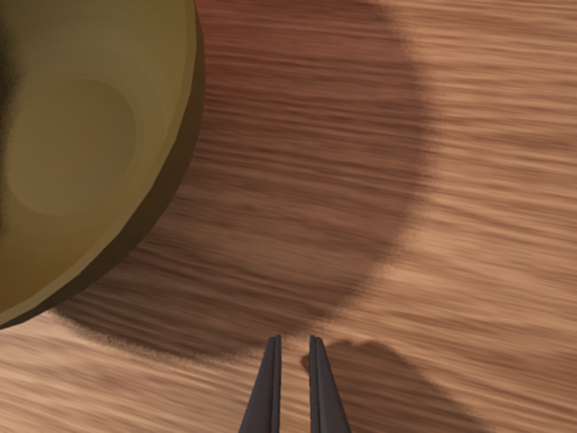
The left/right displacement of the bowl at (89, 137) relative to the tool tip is 97 mm to the left.
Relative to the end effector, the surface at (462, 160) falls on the right.
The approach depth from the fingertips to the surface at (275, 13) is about 126 mm.
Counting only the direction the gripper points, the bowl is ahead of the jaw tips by 83 mm.
